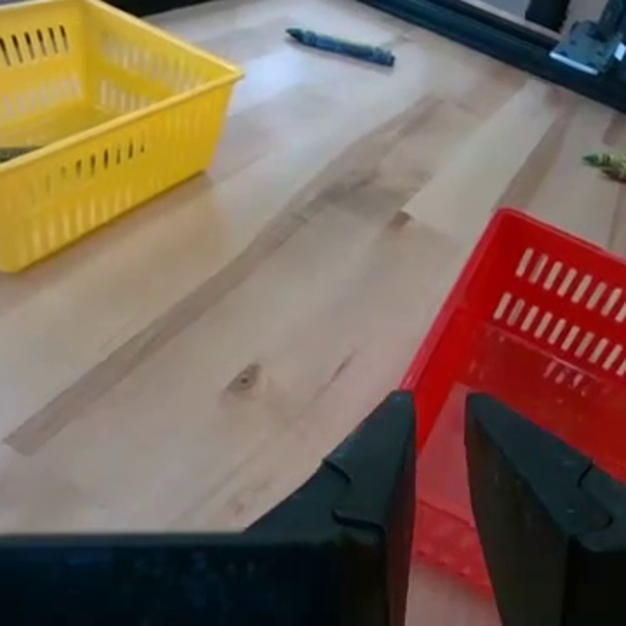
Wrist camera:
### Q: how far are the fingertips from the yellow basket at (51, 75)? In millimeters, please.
311

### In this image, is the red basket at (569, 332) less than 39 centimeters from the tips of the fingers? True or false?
true

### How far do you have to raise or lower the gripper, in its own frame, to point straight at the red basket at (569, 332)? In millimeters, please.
41 down

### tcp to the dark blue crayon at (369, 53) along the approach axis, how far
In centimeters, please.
43.3

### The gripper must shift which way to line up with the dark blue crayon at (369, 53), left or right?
left

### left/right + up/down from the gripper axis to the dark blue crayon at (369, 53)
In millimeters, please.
30 to the left and 105 up

